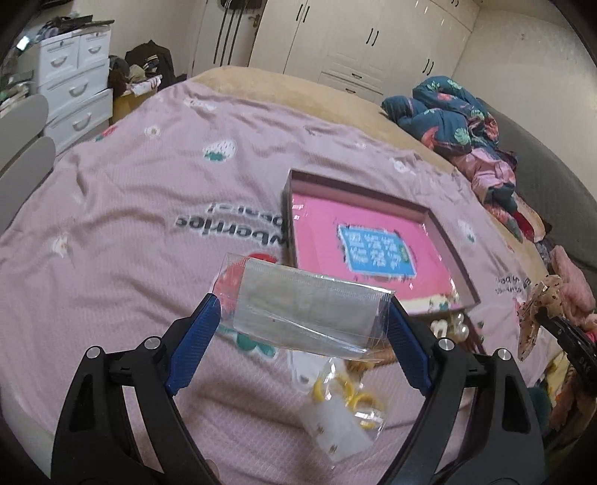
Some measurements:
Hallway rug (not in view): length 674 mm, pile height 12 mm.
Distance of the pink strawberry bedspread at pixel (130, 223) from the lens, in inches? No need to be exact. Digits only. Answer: 9
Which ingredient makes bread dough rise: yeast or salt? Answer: Yeast
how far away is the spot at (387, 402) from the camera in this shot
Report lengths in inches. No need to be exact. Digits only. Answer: 7
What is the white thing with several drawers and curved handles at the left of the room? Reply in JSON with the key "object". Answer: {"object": "chest of drawers"}
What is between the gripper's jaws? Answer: A clear plastic package
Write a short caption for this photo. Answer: Robot gripper at work over a bed
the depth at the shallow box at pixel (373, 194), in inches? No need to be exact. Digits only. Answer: 15
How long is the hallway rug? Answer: 674 mm
